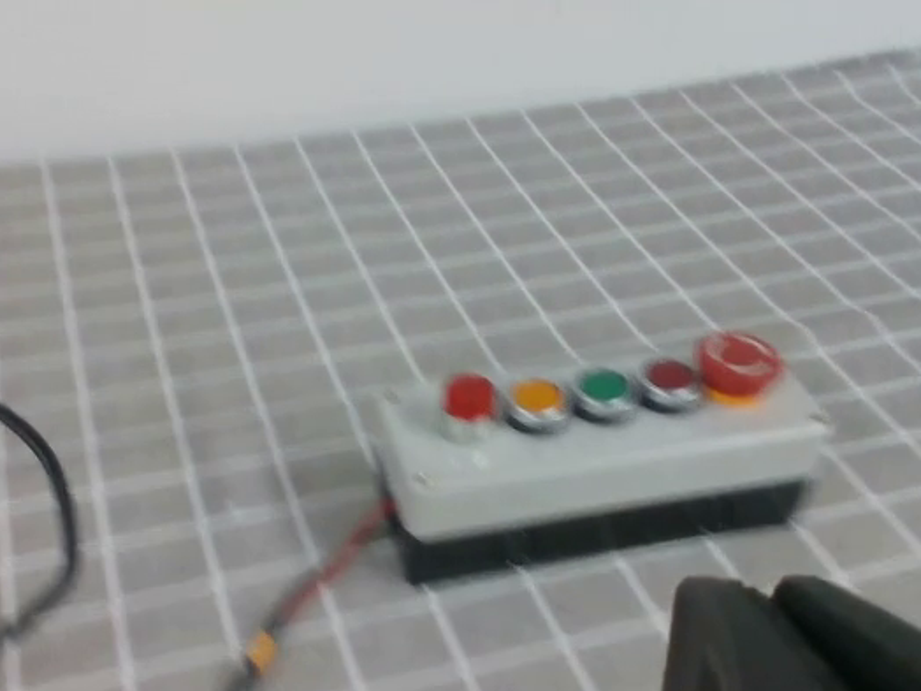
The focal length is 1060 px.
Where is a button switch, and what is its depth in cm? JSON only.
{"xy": [607, 400], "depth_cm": 48.6}
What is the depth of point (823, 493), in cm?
54.9
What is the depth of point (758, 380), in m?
0.489
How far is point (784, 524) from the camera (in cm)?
53.2
